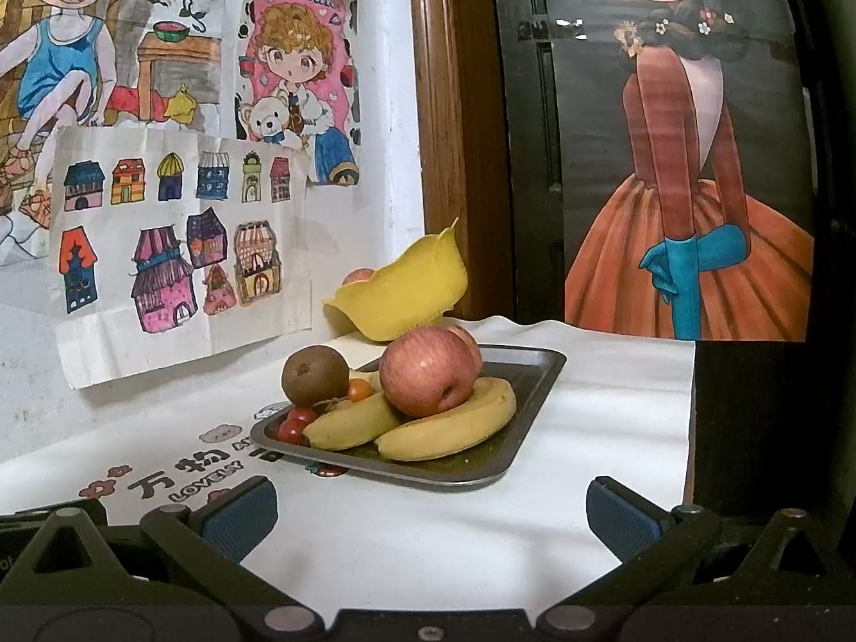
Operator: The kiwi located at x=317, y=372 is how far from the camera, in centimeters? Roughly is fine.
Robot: 37 centimeters, roughly.
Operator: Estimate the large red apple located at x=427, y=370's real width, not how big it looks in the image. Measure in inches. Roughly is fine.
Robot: Something like 3 inches.
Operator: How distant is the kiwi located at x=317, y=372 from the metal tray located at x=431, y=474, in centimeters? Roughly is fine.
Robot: The distance is about 13 centimeters.
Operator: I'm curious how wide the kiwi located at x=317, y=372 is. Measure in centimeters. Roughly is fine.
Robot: About 6 centimeters.
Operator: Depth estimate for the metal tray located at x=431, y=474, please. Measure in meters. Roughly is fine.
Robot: It's 0.29 meters away.
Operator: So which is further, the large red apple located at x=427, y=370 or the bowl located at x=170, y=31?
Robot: The bowl, I'd say.
